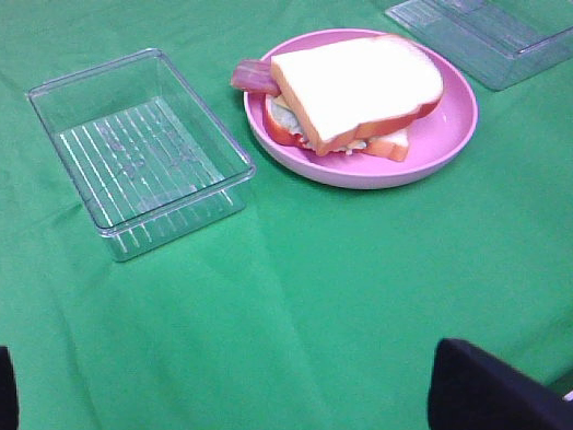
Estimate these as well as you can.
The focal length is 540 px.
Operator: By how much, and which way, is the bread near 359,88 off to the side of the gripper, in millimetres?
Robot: Right 126 millimetres.
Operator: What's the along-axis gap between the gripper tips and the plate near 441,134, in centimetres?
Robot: About 39.6 centimetres.
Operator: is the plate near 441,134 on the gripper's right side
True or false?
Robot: True.
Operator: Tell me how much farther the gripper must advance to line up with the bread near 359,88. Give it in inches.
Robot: About 15.4 inches.
